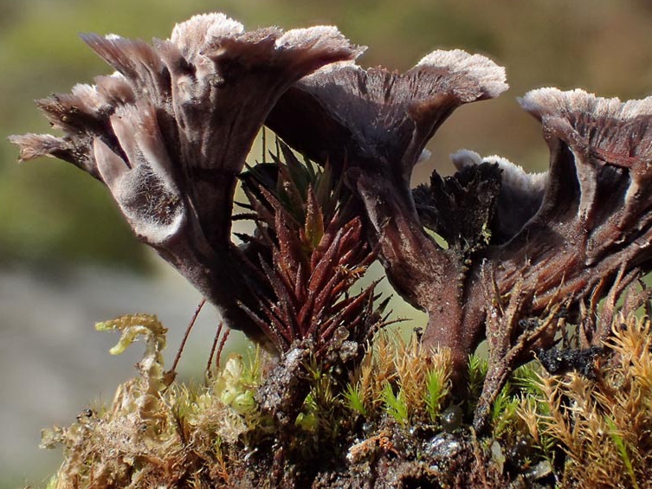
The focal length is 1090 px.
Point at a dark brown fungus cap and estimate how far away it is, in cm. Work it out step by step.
Pixel: (182, 131)
Opposite edges: (119, 206), (262, 29)
Size in pixels = √((262 - 119)² + (206 - 29)²) = 228 px
Real size ≈ 1.7 cm
Depth = focal length × real size / size in pixels = 1090 × 1.7 / 228 = 8.1 cm
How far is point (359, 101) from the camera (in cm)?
8.8
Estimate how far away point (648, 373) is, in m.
0.07
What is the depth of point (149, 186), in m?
0.08
